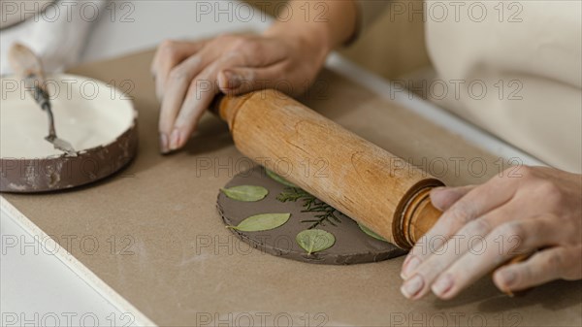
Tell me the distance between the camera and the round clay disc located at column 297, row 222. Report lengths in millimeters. Around 1144 mm.
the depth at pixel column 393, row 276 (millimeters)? Close to 1092 mm.
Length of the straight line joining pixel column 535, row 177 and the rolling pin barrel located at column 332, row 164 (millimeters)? ~179 mm
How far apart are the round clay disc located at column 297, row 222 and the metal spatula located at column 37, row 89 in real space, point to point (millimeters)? Just about 315 mm.
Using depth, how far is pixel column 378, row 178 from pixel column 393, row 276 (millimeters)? ~80 mm
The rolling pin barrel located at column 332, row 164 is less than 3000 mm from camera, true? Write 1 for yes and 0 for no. 1
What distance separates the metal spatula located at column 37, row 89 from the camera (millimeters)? I'd estimate 1295 mm.
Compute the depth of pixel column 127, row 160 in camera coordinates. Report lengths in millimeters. Roughly 1246 mm.
